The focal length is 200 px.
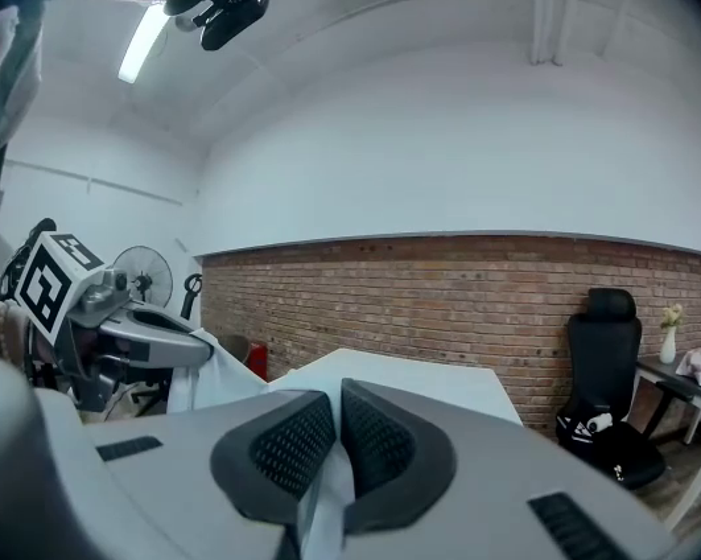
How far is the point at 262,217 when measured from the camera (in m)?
1.612

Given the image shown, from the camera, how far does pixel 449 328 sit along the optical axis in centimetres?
108.7

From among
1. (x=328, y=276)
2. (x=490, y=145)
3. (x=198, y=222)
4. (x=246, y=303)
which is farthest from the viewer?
(x=198, y=222)

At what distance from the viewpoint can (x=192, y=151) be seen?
2136mm

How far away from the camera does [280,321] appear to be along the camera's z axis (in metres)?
1.636

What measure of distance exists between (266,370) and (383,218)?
1.639 meters

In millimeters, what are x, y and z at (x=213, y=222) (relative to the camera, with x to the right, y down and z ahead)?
(-1602, -687, 2003)

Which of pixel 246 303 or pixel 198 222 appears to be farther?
pixel 198 222

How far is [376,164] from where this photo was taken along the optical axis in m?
1.190

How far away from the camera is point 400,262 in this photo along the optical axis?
48.89 inches

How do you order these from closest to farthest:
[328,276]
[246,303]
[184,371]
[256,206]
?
[184,371]
[328,276]
[256,206]
[246,303]

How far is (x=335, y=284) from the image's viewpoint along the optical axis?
4.684 ft

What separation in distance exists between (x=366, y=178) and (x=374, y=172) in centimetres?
6.6

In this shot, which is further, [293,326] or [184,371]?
[293,326]

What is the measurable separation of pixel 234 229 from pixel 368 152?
4.760 feet

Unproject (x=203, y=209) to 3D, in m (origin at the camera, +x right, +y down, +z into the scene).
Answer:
(-1.903, -0.940, 2.160)

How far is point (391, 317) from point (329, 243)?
70.1cm

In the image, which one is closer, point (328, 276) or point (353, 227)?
point (353, 227)

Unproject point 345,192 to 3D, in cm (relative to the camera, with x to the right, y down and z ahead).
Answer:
(-3.2, -59.0, 127.7)

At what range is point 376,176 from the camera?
1.187m

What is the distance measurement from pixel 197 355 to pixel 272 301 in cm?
163.3

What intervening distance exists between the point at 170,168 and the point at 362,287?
3.036 m

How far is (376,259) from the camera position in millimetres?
1309
